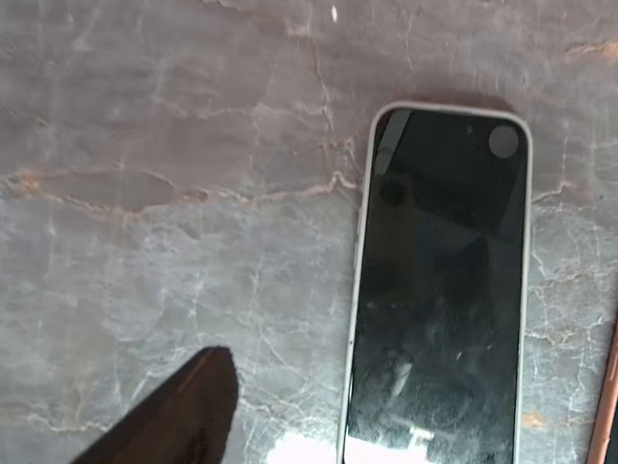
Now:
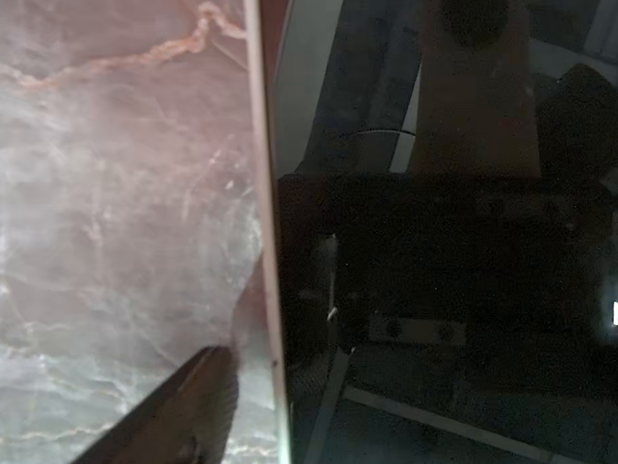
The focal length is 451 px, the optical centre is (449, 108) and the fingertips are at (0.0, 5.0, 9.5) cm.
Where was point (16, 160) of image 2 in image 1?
[224, 238]
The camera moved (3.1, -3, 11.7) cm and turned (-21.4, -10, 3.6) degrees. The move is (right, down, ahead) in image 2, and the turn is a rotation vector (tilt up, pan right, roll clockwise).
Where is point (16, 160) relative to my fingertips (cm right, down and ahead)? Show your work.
Same point in image 1: (224, 238)
Lens distortion: small
With the camera's turn undone = (224, 238) rotated by (21.4, 10, -3.6) degrees = (325, 73)
Shift in x = 325 − 16 = 309 px
Pixels from centre = 325 − 449 = -124 px
Depth = (focal length × move right − pixels from centre × move ahead) ÷ shift = (451 × 3.1 − (-124) × 11.7) ÷ 309 = (1398.1 − (-1450.8)) ÷ 309 = 2848.9 ÷ 309 = 9.2 cm
Right of the camera = (x − centre x) × depth ÷ focal length = (16 − 449) × 9.2 ÷ 451 = -8.8 cm
Down from the camera = (y − centre y) × depth ÷ focal length = (160 − 108) × 9.2 ÷ 451 = 1.1 cm
From the fingertips = (right, down, depth) − fingertips = (-8.8, 1.1, 9.2) − (0.0, 5.0, 9.5) = (-8.8, -3.9, -0.3) cm
Would closing now pinch that exact spot? no
